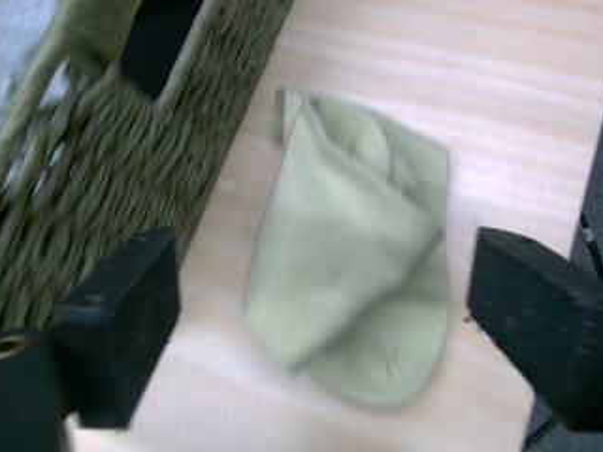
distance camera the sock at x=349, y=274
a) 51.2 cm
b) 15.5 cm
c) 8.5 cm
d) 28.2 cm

b)

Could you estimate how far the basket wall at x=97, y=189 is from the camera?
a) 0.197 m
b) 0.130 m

b)

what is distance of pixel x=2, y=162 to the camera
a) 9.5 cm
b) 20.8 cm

a)

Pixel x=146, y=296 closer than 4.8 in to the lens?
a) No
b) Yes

b)

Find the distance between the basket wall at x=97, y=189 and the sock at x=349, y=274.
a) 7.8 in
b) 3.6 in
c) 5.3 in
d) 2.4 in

b)

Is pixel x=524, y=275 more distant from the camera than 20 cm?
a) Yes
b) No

b)

